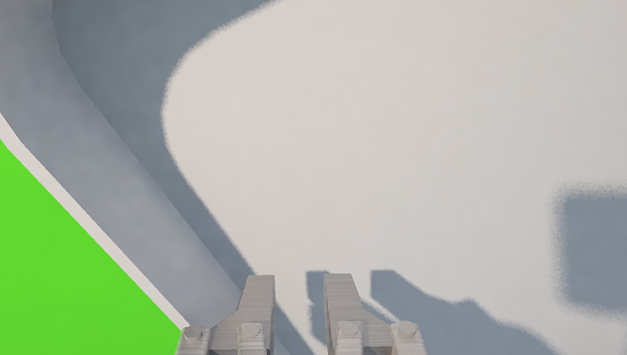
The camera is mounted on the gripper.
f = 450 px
What's the camera's distance to the tray seen at (353, 156)? No need to be exact. ~152 mm
How far does the spot at pixel (455, 311) lie from the point of view of this shot? No need to be exact. ~194 mm
Tell me: the spot at pixel (194, 129) or the spot at pixel (87, 272), which is nearer the camera? the spot at pixel (194, 129)
How far from the camera would you say the spot at pixel (392, 137) is? No need to be exact. ~149 mm
depth from camera for the spot at pixel (293, 119)
No need to be exact. ~143 mm
